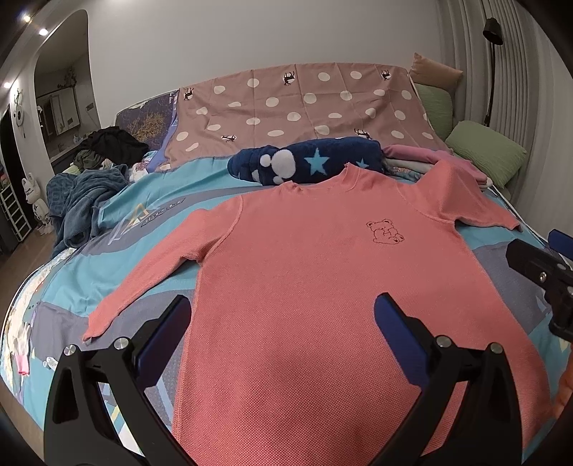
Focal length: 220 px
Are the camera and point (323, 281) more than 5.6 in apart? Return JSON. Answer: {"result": true}
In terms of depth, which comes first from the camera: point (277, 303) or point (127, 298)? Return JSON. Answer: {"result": "point (277, 303)"}
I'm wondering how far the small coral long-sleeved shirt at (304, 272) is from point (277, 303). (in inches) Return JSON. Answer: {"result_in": 2.0}
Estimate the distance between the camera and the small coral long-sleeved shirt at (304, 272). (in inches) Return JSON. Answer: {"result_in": 9.8}
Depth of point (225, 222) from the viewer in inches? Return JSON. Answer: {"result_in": 13.4}
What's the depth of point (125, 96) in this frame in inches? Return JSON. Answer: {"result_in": 40.6}
